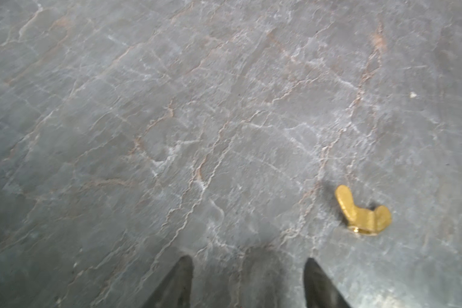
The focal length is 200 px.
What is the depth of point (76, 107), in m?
0.140
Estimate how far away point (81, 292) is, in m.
0.100
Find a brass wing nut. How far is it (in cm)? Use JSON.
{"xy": [366, 221], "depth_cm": 11.6}
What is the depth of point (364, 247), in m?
0.115
